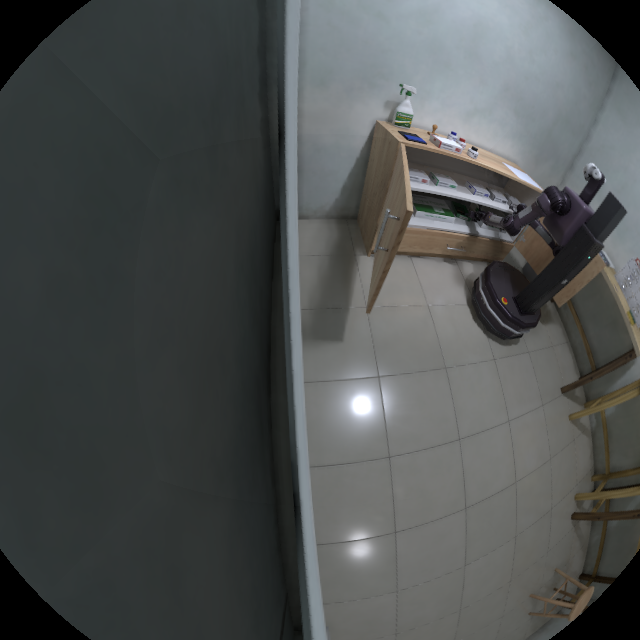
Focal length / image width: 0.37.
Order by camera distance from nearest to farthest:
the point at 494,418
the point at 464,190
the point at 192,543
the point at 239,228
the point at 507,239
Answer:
1. the point at 192,543
2. the point at 239,228
3. the point at 494,418
4. the point at 464,190
5. the point at 507,239

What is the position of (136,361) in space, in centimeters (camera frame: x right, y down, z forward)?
(-17.4, 3.9, 17.5)

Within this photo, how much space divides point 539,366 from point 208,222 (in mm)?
2029

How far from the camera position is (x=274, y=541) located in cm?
61.6

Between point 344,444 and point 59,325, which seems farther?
point 344,444

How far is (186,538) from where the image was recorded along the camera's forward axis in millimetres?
168

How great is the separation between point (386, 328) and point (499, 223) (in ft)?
2.93

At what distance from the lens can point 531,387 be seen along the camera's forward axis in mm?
1100

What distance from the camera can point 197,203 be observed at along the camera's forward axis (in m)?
0.31

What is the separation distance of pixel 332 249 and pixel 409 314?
25.70 inches

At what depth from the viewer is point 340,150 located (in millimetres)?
1186

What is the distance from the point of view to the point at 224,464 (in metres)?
0.36

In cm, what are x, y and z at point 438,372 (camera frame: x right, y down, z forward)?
(63.9, 28.3, 114.9)

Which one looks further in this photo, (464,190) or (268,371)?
(464,190)

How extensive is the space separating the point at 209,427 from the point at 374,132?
1555 mm

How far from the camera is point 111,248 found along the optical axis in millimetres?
138

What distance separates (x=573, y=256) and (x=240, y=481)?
1.56m

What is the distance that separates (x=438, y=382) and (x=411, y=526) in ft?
2.51

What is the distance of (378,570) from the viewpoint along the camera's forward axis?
2.103ft

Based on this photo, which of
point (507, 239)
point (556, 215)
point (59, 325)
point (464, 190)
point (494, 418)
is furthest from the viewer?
point (507, 239)

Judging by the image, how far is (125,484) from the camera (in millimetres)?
117

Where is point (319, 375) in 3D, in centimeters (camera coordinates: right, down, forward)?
(-0.2, 26.7, 112.1)
